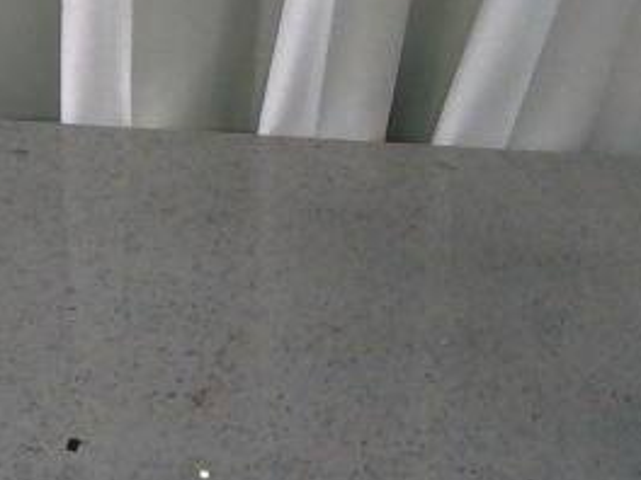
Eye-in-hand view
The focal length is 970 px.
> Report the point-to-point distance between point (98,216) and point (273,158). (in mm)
Roughly 134 millimeters.
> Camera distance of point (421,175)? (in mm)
652 millimeters from the camera.
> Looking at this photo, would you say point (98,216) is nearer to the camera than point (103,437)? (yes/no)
no
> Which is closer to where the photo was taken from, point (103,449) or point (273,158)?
Point (103,449) is in front.
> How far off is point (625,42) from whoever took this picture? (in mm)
The depth is 666 millimeters.
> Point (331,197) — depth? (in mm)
That's 616 millimeters.
